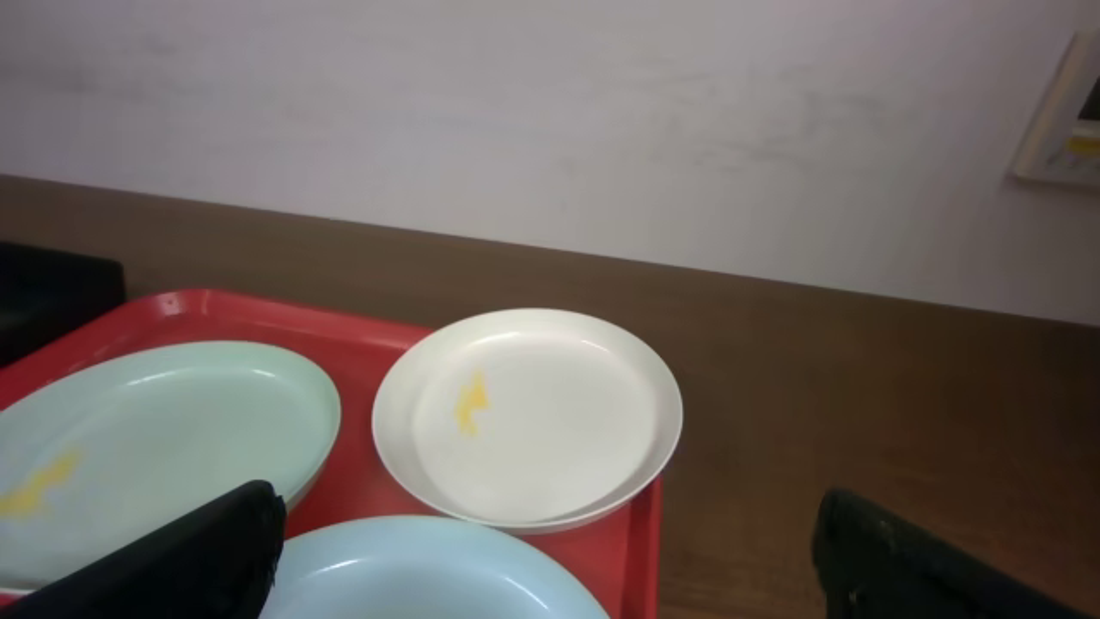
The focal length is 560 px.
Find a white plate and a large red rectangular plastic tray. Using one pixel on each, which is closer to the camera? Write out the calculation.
White plate: pixel (528, 413), depth ≈ 35.8 cm
Large red rectangular plastic tray: pixel (605, 551), depth ≈ 28.3 cm
Compare the depths: 28.3 < 35.8
Answer: large red rectangular plastic tray
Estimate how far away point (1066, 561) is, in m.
0.31
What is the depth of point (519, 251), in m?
0.62
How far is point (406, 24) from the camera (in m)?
0.55
